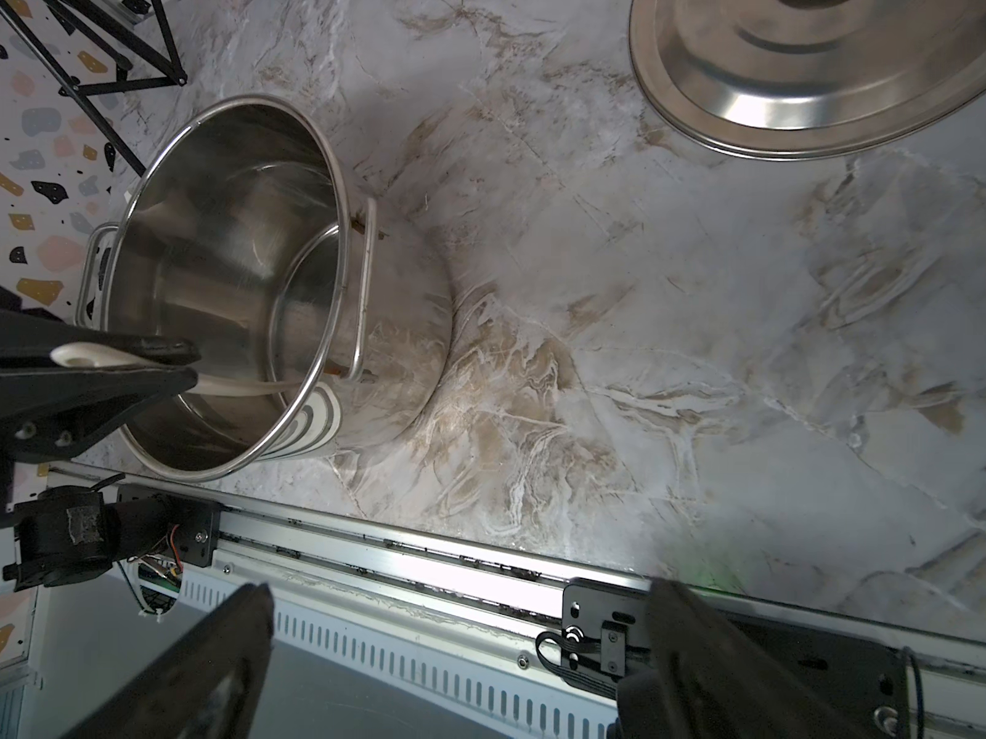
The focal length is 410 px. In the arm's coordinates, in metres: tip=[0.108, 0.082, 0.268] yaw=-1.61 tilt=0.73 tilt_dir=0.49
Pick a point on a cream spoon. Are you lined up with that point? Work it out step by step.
Cream spoon: at (81, 356)
Where the gripper would land, going straight down: (601, 485)
Error right in the picture ≈ -0.172 m
Error up in the picture ≈ 0.065 m
Picture right, in the arm's axes = (cos(yaw), sin(yaw)) = (cos(-1.61), sin(-1.61)) = (-0.039, -0.999)
Picture up, in the arm's axes = (-sin(yaw), cos(yaw)) = (0.999, -0.039)
Move = error right · picture right + error up · picture up = -0.172 · (-0.039, -0.999) + 0.065 · (0.999, -0.039) = (0.072, 0.169) m
New position = tip + move = (0.108, 0.082) + (0.072, 0.169) = (0.180, 0.251) m
Length of the move = √(0.072² + 0.169²) = 0.184 m
Lined up (within 0.02 m)? 0.184 ≥ 0.02, so no
